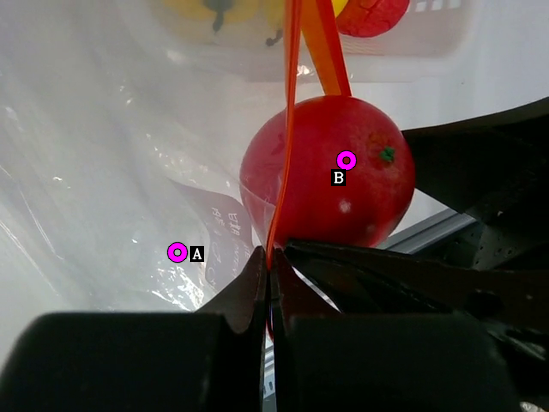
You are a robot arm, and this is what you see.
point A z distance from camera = 32.1 centimetres
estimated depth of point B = 13.0 centimetres
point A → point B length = 23.4 centimetres
